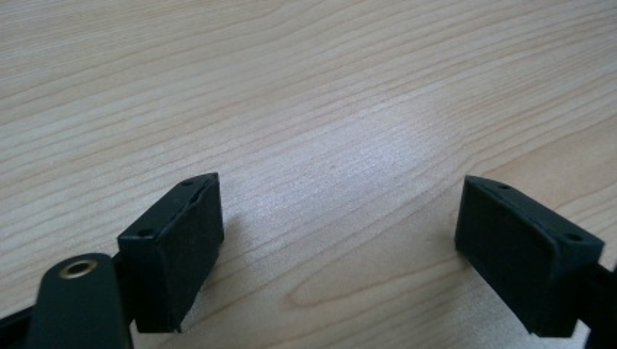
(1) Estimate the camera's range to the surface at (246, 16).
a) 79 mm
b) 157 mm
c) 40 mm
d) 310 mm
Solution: b)
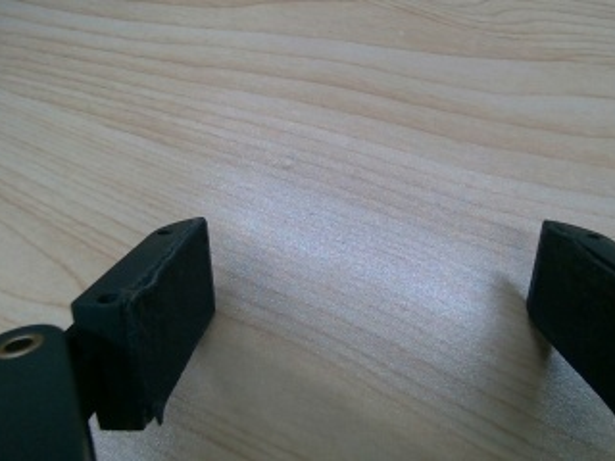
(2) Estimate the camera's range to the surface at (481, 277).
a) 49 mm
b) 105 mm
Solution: b)
